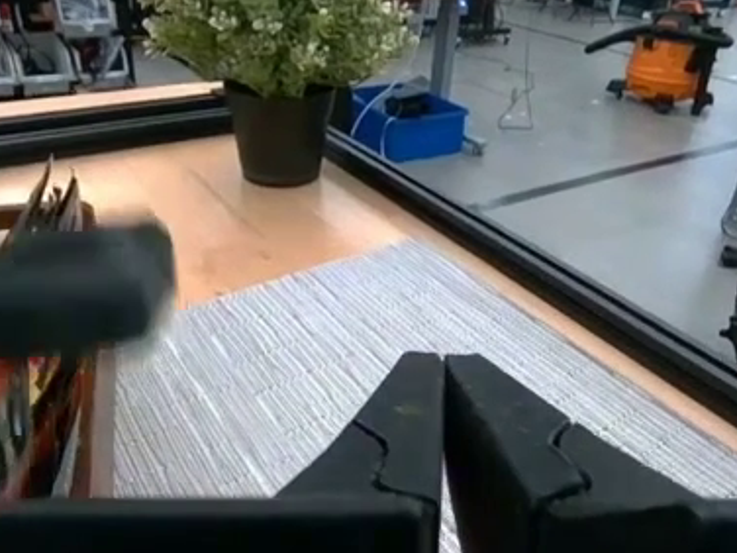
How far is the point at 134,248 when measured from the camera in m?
0.123

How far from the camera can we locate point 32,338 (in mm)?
118

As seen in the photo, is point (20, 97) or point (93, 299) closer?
point (93, 299)

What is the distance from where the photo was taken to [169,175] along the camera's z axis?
52.3 centimetres

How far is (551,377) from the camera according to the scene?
1.074ft

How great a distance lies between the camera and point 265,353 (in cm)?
33.4

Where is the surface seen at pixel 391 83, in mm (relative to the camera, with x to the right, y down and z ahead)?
(116, -984, 3208)

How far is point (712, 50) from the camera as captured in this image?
138.39 inches

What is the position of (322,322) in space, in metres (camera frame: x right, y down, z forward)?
(-0.026, 0.026, 0.361)

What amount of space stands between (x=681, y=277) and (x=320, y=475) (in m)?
2.330

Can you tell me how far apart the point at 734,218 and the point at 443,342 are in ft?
8.371

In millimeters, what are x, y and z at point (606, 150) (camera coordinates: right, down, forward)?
(1204, -640, 3171)

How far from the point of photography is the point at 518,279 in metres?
0.408

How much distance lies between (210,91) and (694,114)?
3877mm

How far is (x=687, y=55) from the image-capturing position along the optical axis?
140.47 inches

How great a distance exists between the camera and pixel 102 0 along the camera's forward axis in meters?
1.870

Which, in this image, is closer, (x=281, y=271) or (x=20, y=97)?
(x=281, y=271)

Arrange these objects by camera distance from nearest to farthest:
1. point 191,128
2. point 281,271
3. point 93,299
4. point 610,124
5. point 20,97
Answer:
point 93,299 → point 281,271 → point 191,128 → point 20,97 → point 610,124

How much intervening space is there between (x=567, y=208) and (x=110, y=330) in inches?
102.23

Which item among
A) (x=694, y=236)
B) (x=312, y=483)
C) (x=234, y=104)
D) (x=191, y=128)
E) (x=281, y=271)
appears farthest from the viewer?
(x=694, y=236)

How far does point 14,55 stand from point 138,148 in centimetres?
168.2

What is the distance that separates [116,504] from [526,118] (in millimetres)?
3705

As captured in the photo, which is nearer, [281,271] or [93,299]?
[93,299]
